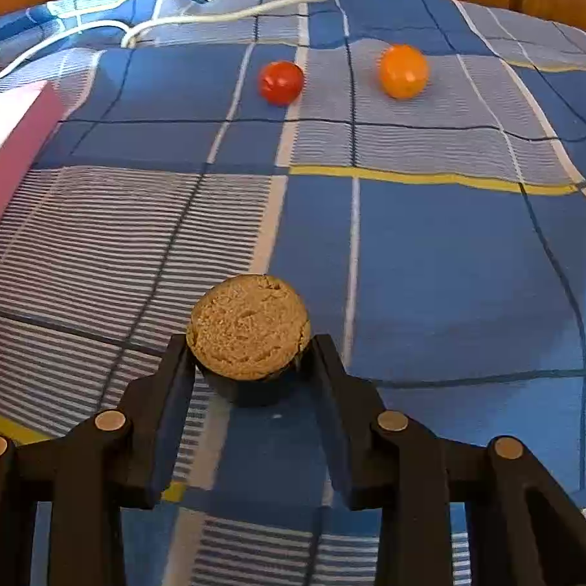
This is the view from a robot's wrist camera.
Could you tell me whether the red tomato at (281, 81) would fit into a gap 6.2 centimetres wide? Yes
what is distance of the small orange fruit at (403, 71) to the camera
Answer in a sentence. I'd say 21.4 centimetres.
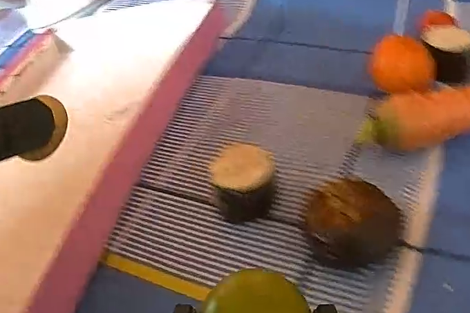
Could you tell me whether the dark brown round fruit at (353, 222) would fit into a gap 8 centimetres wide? Yes
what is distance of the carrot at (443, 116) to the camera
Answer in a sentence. I'd say 19.3 centimetres.
